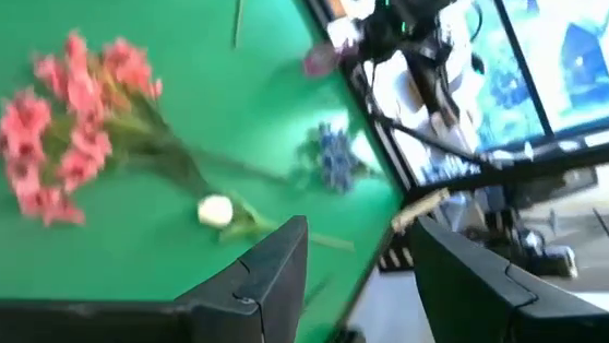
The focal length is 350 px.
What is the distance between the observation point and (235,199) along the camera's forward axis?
0.512 metres

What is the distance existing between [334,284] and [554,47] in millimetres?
3259

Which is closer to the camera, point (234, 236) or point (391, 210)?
point (234, 236)

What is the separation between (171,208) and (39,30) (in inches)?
9.29

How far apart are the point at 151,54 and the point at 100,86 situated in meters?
0.092

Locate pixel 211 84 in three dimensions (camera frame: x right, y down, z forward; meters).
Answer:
(-0.138, -0.129, 0.529)

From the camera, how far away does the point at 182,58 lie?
504 mm

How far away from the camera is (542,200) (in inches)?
106.74

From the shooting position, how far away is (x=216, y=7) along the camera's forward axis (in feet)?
1.880

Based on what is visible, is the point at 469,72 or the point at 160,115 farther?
the point at 469,72

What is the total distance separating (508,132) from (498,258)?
3.839 m

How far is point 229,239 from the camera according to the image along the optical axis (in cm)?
49.2

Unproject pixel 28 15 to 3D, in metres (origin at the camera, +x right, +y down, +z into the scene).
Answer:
(-0.289, -0.163, 0.376)

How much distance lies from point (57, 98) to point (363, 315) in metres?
0.586

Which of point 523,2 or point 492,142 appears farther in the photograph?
point 492,142

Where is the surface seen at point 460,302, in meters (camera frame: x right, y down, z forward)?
(0.029, 0.024, 0.064)

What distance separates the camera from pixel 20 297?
1.049ft

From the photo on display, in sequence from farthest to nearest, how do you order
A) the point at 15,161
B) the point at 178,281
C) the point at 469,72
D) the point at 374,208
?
the point at 469,72
the point at 374,208
the point at 178,281
the point at 15,161

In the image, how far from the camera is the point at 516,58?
3.012 m

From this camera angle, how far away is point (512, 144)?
3393mm

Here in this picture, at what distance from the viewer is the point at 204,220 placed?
1.519 ft

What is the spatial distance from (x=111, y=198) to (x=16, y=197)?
0.081m

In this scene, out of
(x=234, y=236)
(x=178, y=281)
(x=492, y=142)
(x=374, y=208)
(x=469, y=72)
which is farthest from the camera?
(x=492, y=142)
